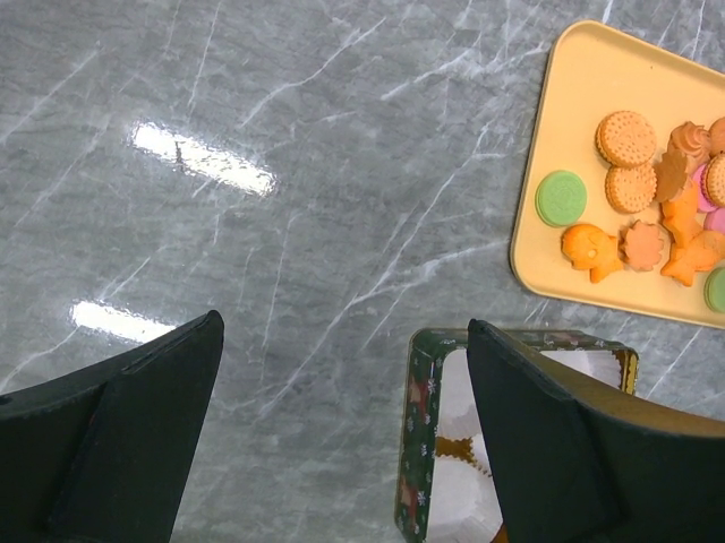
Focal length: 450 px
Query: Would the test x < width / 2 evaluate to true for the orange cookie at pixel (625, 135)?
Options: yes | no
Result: no
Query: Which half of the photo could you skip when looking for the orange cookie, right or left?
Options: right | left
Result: left
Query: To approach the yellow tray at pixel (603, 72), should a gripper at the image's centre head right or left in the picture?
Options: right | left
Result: right
